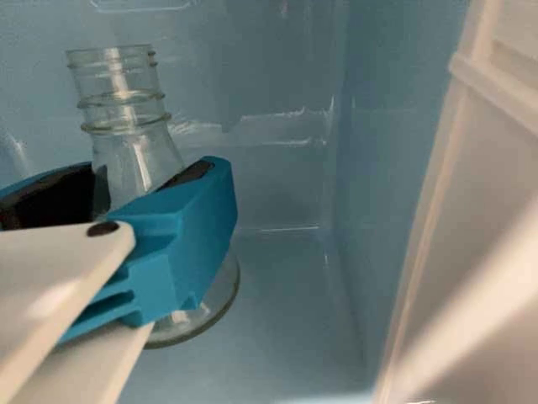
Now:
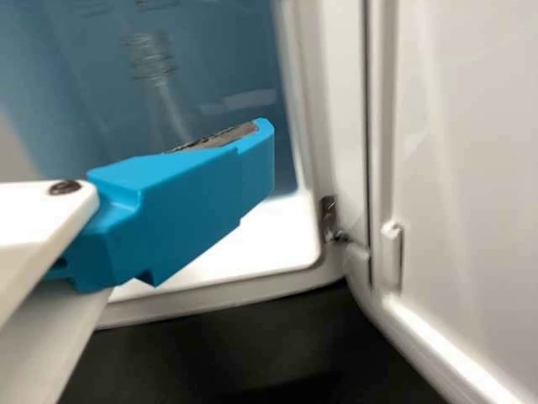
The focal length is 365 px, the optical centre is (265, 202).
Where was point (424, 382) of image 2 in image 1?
out of view
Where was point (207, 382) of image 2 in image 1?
out of view
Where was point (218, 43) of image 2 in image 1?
[216, 32]
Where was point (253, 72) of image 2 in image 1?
[266, 93]
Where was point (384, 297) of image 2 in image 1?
out of view
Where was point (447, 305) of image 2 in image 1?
out of view
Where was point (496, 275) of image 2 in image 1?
out of view
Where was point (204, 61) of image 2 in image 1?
[184, 58]
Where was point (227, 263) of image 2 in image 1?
out of view
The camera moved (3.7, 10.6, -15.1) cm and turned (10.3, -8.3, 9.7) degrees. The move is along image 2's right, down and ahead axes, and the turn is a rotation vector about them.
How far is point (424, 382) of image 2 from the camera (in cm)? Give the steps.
Match in image 1: out of view, so can't triangulate
Depth by eye ≈ 19.2 cm
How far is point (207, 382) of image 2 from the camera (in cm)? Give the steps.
Match in image 1: out of view, so can't triangulate
Depth by eye ≈ 21.8 cm
